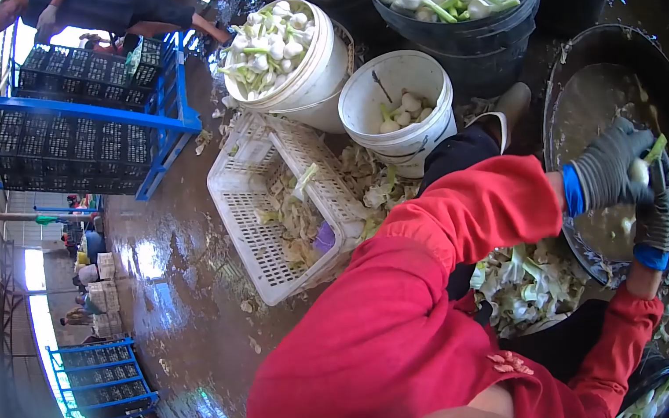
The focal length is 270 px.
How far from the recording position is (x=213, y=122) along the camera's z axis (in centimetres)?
143.6

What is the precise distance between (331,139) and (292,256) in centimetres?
45.2

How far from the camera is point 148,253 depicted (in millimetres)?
2385

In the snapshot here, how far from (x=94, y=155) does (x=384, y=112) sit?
2.02 metres

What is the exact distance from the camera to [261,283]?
79.9cm

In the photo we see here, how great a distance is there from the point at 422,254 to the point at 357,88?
1.766 ft

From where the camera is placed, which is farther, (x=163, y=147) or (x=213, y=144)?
(x=163, y=147)

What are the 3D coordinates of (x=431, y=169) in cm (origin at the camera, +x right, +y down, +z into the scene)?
(14.0, -5.5, 37.1)

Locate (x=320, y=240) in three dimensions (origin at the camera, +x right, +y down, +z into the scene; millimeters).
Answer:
(-40, 90, 772)

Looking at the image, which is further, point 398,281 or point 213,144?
point 213,144

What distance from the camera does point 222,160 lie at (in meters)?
0.89

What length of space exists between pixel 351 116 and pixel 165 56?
237.2cm

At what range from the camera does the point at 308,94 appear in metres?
0.62

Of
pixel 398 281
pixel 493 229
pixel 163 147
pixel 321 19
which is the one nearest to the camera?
pixel 398 281

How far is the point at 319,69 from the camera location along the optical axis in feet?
1.82

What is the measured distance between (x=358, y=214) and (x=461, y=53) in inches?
19.01

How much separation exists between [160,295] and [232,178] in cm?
206.8

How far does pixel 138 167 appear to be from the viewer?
5.781ft

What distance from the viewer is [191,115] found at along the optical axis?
58.68 inches

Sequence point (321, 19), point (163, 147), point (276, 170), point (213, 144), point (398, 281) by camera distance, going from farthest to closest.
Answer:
point (163, 147), point (213, 144), point (276, 170), point (321, 19), point (398, 281)

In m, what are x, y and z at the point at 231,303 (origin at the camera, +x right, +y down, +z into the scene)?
(-0.569, 0.544, 1.384)

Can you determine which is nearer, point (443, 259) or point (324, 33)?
point (443, 259)

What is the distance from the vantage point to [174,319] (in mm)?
2003
